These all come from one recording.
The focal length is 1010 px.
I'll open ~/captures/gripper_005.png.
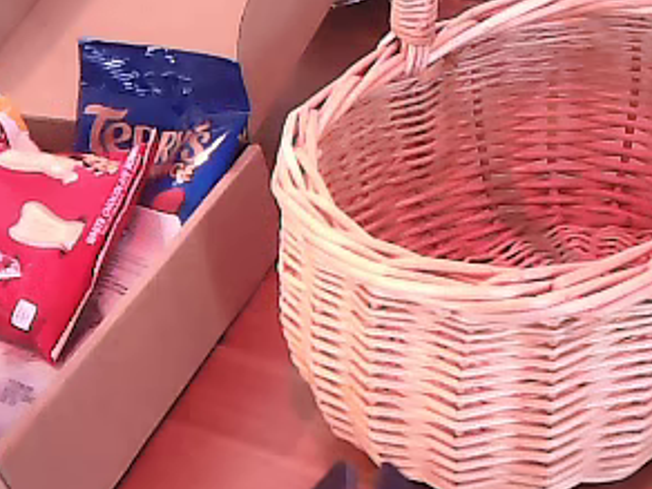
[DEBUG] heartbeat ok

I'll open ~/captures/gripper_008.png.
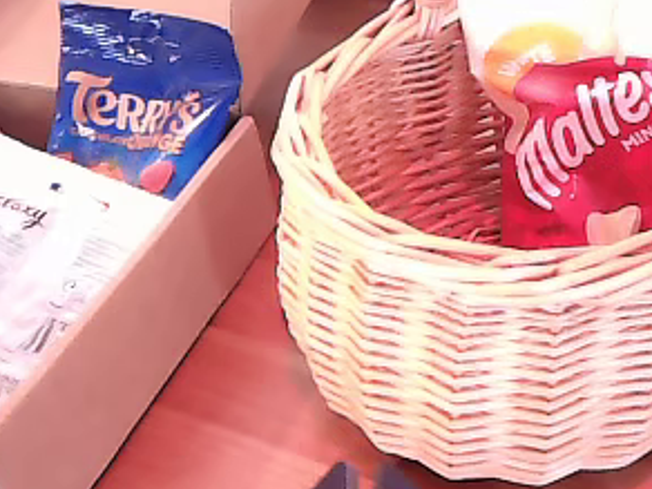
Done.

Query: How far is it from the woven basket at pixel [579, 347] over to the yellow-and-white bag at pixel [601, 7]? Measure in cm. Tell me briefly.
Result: Best guess: 16 centimetres.
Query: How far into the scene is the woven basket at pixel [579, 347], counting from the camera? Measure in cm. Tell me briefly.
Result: 30 centimetres or so.
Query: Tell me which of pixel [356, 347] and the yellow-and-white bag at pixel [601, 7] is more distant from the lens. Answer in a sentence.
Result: The yellow-and-white bag at pixel [601, 7] is deeper.
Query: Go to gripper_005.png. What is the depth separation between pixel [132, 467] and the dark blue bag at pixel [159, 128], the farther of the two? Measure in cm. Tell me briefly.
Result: About 7 centimetres.
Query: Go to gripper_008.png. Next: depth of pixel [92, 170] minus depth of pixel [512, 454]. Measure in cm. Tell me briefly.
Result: Roughly 15 centimetres farther from the camera.
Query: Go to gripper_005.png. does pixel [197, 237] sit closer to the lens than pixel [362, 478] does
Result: nope
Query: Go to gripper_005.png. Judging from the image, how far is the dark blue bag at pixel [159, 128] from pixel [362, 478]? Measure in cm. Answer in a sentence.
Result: That's roughly 40 centimetres.
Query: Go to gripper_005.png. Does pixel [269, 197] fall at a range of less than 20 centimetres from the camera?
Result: nope
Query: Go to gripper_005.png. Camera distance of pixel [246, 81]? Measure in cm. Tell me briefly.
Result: Approximately 47 centimetres.
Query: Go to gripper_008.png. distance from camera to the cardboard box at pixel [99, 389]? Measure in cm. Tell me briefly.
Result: Approximately 39 centimetres.
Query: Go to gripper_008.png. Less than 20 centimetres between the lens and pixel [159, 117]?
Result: nope
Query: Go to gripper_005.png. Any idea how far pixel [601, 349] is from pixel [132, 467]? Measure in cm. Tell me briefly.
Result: ~21 centimetres
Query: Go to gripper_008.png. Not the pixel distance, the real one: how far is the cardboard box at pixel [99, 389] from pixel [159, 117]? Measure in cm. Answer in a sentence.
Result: My estimate is 14 centimetres.
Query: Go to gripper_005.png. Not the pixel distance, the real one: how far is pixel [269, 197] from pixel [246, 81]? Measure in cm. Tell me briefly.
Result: Just about 6 centimetres.
